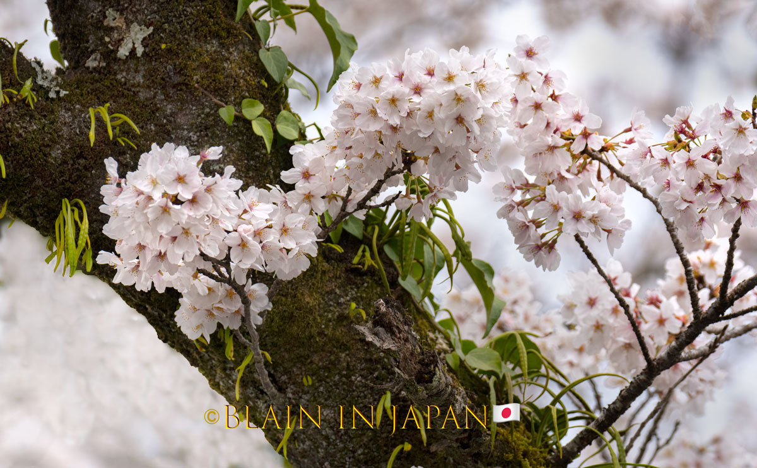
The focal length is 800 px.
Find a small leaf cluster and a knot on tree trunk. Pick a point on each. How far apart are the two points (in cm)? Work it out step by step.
Small leaf cluster: pixel (262, 123), depth ≈ 66.8 cm
Knot on tree trunk: pixel (411, 356), depth ≈ 57.4 cm
Offset across the image ≈ 21.5 cm
Depth offset = 66.8 - 57.4 = 9.4 cm
Distance = sqrt(offset across the image^2 + depth offset^2) = sqrt(21.5^2 + 9.4^2) = 23.5 cm
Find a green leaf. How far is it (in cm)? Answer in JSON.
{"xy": [481, 282], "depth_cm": 76.3}
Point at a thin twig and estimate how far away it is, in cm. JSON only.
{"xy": [668, 228], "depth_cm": 66.1}
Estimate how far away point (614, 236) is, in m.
0.64
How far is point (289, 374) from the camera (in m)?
0.66
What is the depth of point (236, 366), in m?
0.66
